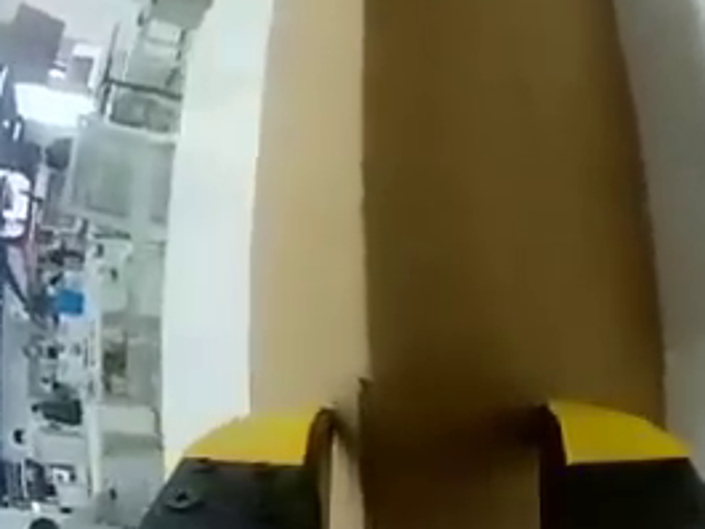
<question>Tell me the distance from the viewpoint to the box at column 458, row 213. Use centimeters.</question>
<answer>Roughly 12.7 cm from the viewpoint.</answer>
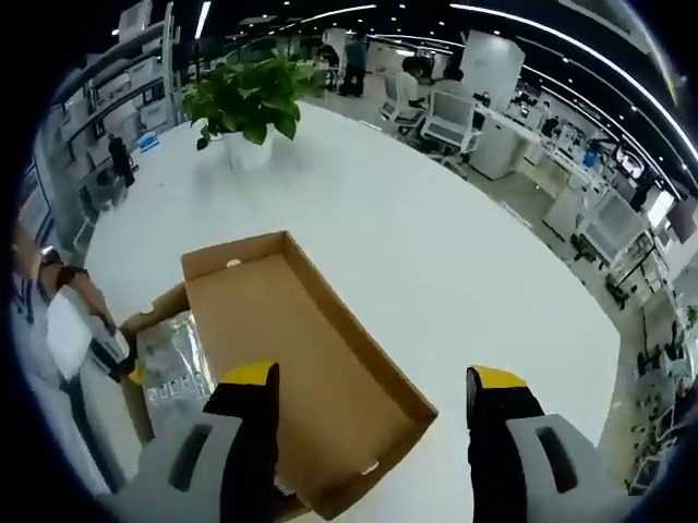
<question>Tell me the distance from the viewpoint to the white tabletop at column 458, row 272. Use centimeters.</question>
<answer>Roughly 41.6 cm from the viewpoint.</answer>
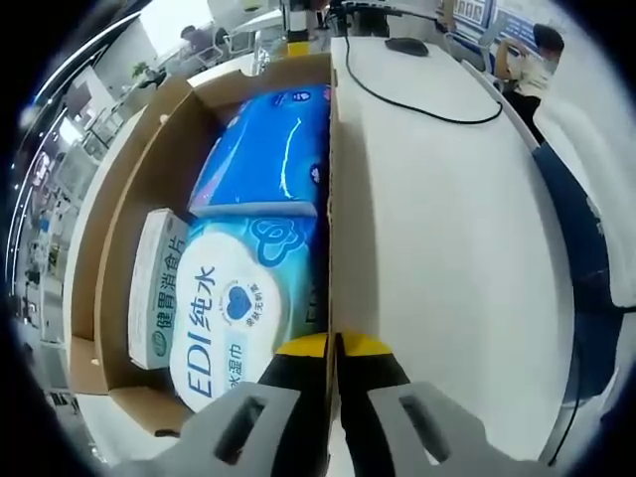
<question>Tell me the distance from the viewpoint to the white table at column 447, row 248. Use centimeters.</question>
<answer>Roughly 15.2 cm from the viewpoint.</answer>
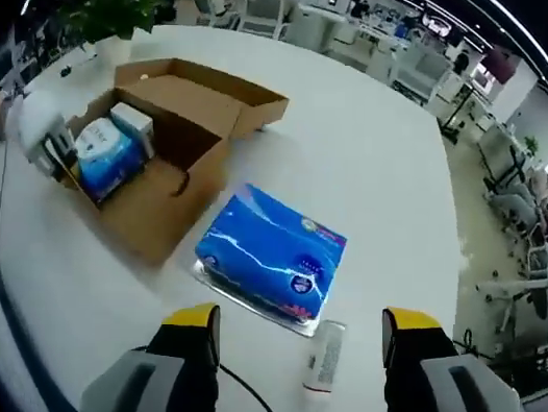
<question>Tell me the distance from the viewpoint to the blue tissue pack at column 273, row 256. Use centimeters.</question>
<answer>Roughly 19.7 cm from the viewpoint.</answer>
